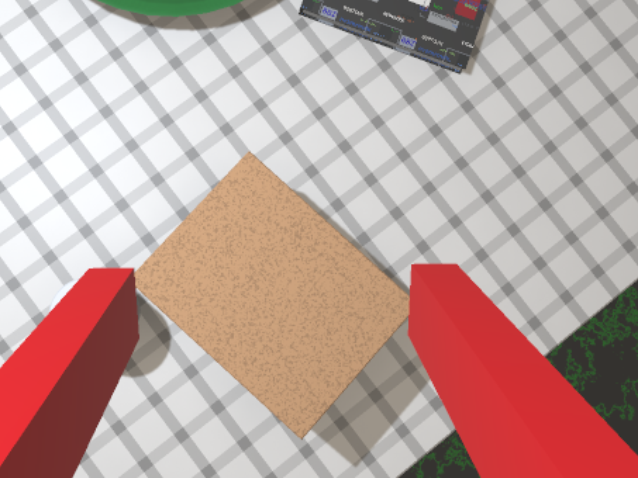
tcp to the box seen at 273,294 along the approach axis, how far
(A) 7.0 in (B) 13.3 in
A
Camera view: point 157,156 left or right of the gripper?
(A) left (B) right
A
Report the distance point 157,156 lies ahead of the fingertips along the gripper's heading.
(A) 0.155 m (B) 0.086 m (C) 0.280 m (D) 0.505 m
C
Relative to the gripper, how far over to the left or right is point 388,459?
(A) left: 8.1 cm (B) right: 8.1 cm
B
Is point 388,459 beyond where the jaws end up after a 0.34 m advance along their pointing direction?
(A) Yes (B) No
B
